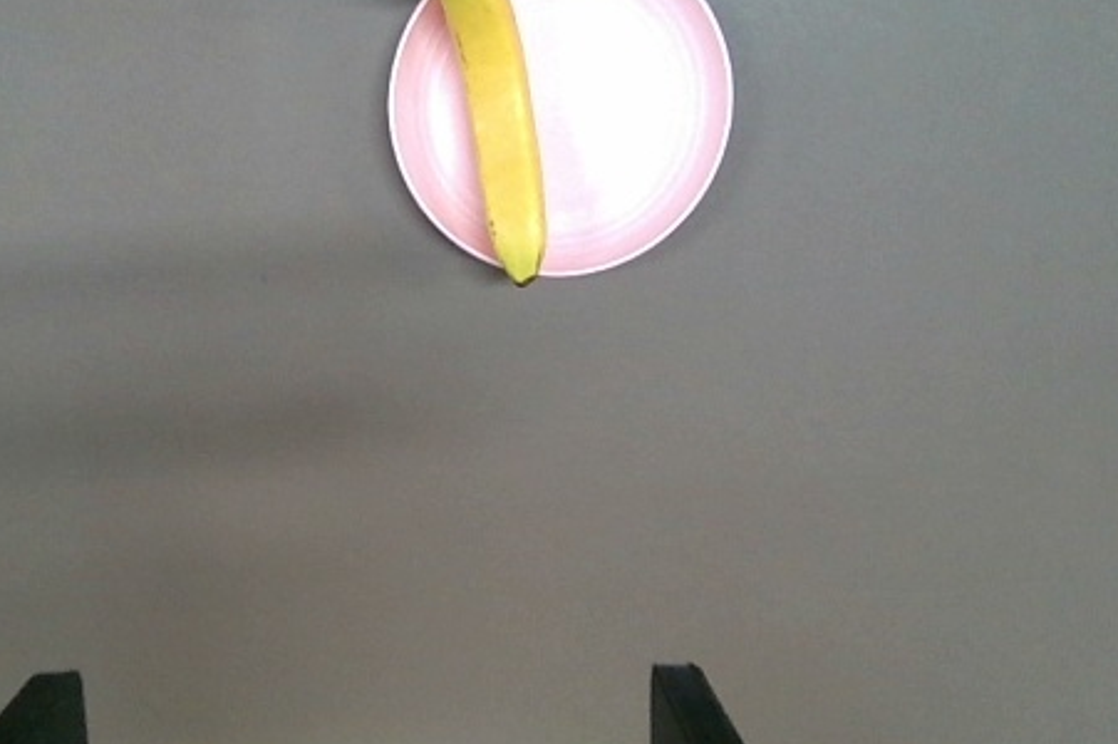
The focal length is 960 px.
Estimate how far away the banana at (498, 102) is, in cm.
52.6
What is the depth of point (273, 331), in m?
0.61
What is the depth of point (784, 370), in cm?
60.4
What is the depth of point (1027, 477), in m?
0.61
